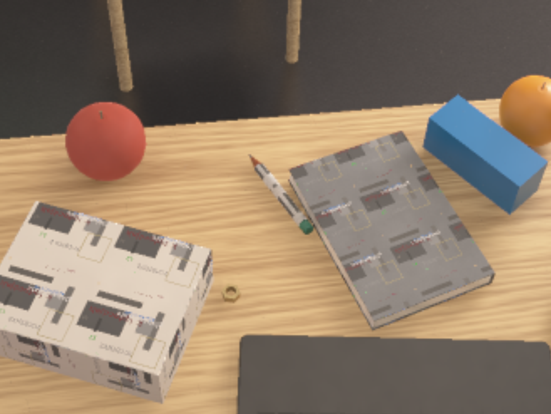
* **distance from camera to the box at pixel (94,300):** 0.97m.
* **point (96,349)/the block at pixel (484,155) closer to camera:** Point (96,349).
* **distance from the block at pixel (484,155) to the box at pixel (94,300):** 0.43m.
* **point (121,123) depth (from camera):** 1.08m.
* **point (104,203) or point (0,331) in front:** Point (0,331).
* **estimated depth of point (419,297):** 1.03m.
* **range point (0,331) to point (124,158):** 0.22m.
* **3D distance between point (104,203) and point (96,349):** 0.21m.
